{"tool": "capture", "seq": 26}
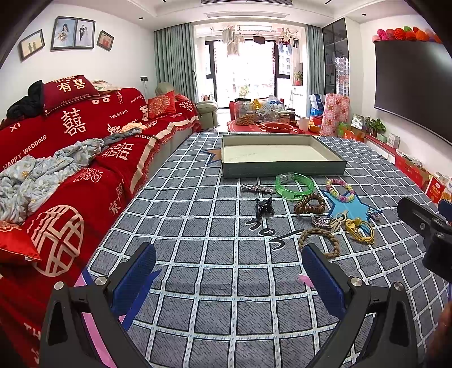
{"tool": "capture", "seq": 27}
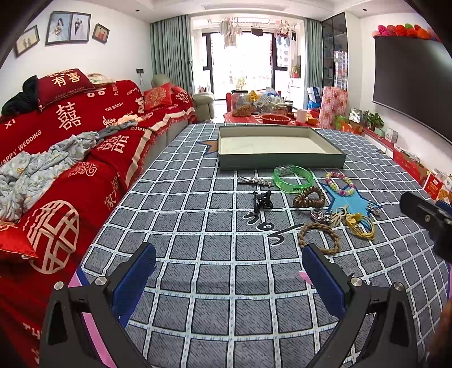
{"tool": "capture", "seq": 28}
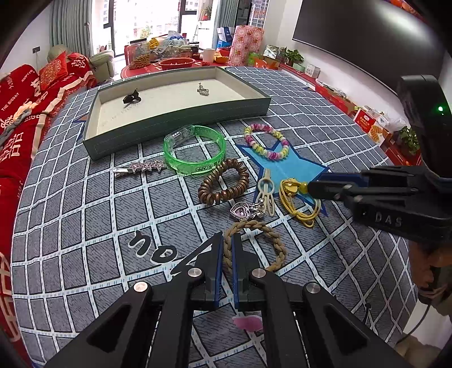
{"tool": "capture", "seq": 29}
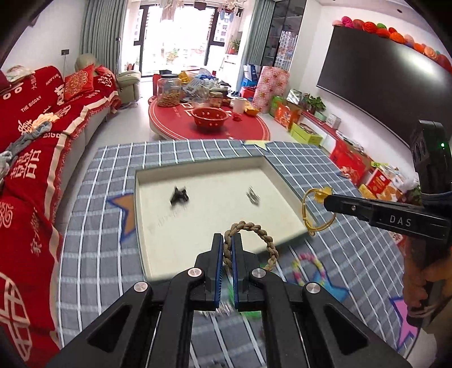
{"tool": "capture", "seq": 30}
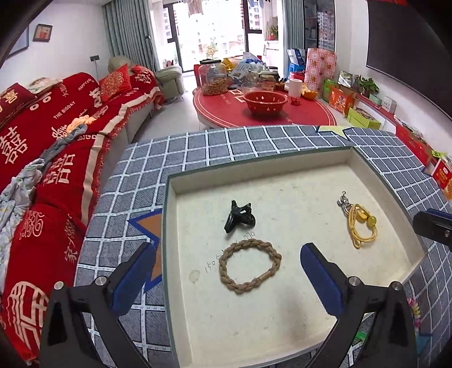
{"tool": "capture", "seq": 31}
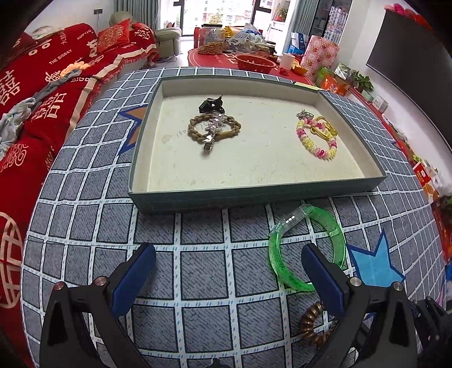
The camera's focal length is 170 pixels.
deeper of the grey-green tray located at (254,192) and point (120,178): point (120,178)
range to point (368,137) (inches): 10.9
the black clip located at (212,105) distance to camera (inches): 8.0
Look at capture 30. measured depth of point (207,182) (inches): 8.8
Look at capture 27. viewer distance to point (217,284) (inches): 6.3
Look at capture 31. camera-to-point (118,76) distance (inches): 34.6
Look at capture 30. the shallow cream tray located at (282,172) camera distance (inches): 9.2
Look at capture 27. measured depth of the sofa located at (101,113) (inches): 46.9
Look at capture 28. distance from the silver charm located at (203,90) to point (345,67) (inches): 81.3
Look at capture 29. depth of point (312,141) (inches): 71.1
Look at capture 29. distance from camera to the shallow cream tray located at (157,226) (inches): 10.3
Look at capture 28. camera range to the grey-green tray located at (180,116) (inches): 8.0
